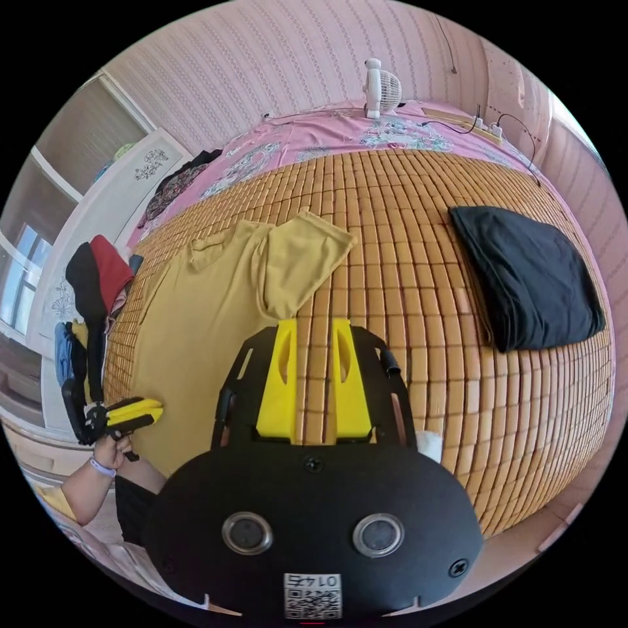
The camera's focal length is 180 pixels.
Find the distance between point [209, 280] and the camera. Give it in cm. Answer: That's 32.1 cm.
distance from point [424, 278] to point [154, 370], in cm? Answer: About 51.6 cm, straight-line.
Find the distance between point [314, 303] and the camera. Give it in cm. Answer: Roughly 23.7 cm from the viewpoint.
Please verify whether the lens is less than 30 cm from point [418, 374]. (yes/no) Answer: yes
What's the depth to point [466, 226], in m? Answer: Close to 0.192 m.
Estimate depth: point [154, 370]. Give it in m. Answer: I'd estimate 0.292 m.
